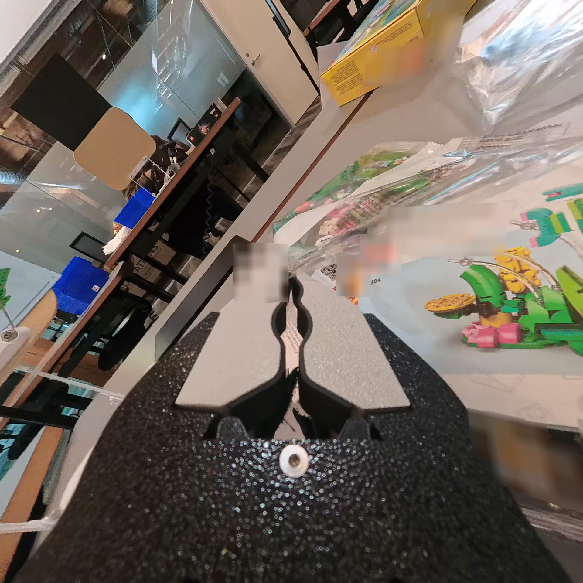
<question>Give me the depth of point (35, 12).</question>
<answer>2282mm.</answer>
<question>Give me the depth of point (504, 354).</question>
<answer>100mm.</answer>
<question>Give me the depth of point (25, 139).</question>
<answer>2634mm.</answer>
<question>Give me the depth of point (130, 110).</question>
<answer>2864mm.</answer>
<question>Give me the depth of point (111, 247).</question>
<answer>1551mm.</answer>
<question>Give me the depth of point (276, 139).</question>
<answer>3738mm.</answer>
